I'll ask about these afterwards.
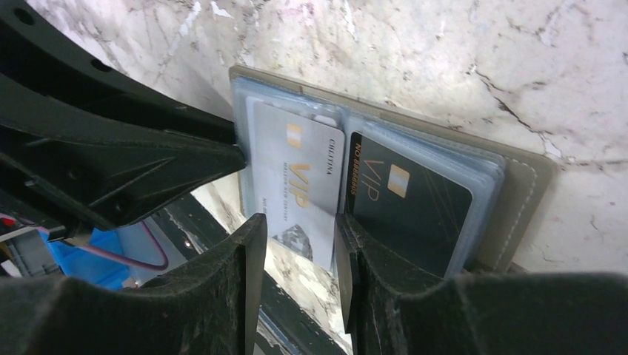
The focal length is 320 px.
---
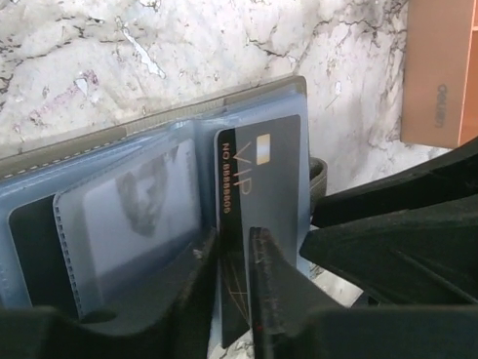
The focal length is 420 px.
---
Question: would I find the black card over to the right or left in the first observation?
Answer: right

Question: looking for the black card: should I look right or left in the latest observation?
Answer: left

